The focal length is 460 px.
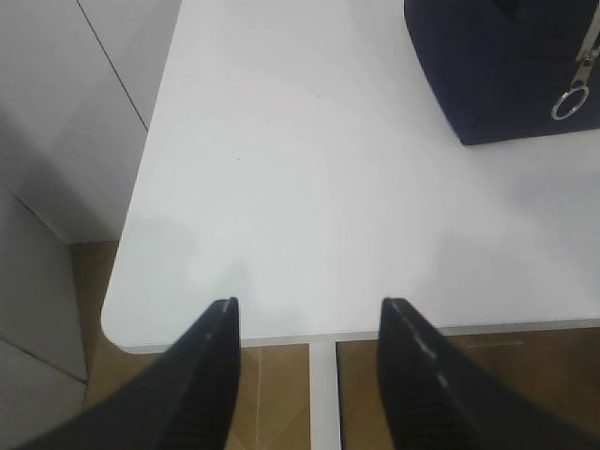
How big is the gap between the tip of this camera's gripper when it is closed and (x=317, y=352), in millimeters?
1008

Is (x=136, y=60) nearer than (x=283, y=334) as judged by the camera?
No

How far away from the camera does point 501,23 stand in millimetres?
310

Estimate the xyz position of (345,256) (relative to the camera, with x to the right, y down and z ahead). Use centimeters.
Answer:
(3.3, 3.4, 33.8)

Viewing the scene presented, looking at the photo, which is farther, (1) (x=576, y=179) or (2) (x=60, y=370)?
(2) (x=60, y=370)

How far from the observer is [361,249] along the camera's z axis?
1.116 ft

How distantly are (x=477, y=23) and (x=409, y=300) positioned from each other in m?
0.203

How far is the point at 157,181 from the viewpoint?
404 millimetres

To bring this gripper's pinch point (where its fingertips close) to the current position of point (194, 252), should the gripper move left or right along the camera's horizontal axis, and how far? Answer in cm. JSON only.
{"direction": "left", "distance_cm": 8.3}

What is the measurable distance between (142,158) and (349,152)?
18.7cm

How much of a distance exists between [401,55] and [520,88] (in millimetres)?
166

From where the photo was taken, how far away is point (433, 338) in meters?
0.094

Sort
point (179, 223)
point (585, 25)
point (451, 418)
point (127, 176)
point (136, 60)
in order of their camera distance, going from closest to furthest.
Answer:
1. point (451, 418)
2. point (585, 25)
3. point (179, 223)
4. point (136, 60)
5. point (127, 176)

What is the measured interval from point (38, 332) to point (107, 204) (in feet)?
1.005

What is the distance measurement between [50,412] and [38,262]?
32.8 cm

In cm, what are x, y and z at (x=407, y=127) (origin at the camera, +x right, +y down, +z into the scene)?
(9.5, -7.3, 41.0)

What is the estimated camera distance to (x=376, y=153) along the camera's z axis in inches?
15.58

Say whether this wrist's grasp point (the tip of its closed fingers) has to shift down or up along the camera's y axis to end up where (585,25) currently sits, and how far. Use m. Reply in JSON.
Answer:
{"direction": "up", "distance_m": 0.145}

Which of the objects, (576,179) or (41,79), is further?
(41,79)

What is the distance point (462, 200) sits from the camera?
35.7 centimetres

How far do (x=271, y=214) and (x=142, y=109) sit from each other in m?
0.586

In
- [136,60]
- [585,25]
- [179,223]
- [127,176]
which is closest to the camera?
[585,25]

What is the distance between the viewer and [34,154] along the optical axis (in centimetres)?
91.3

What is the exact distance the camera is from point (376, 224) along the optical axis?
35.2 cm

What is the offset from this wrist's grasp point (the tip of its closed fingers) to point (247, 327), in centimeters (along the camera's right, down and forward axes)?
(-3.8, 4.8, 19.3)

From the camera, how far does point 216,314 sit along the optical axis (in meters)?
0.105

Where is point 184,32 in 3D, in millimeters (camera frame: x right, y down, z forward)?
(-136, -208, 545)
